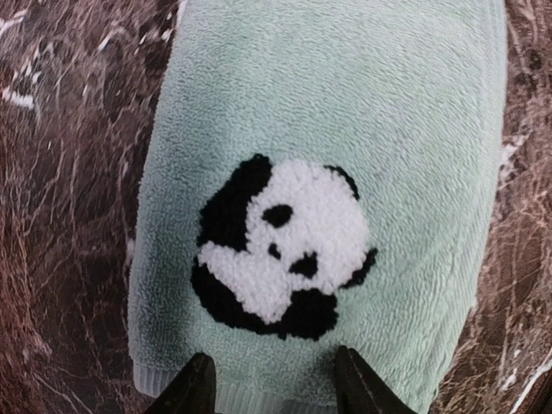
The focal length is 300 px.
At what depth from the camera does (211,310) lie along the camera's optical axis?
9.9cm

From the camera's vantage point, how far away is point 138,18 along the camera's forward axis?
4.09 inches

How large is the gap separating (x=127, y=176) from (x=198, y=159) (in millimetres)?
34

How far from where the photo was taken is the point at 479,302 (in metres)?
0.095

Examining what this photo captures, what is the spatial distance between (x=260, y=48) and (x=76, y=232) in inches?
4.25

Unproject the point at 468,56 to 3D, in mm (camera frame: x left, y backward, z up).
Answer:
(-79, -88, 60)

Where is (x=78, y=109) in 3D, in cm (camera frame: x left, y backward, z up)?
(8.5, -10.9, 4.5)

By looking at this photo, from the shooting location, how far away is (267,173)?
0.316ft

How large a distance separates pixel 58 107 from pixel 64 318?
0.104 m

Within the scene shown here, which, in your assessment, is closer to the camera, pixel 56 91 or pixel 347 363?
pixel 347 363

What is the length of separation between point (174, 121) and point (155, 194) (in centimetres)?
2.7

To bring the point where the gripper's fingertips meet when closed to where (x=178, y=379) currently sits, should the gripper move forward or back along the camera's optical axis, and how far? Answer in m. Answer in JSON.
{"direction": "back", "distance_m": 0.022}

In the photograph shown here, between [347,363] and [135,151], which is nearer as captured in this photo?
[347,363]

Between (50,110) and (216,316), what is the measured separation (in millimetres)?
123

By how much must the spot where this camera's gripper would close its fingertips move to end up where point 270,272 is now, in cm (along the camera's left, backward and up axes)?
(0.2, -0.4, 3.3)

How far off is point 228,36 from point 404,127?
71 mm

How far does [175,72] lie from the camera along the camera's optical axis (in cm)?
10.0

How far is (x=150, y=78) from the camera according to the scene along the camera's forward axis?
10.5cm

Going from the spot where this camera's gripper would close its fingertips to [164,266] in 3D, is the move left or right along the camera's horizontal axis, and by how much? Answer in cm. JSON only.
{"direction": "left", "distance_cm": 4.0}

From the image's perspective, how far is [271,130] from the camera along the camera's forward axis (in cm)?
9.6

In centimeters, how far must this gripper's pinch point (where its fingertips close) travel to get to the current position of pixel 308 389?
1.9

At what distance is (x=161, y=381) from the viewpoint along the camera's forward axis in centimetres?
10.6

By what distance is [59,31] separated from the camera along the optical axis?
109mm

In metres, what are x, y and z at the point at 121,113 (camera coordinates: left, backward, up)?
(0.060, -0.107, 0.039)
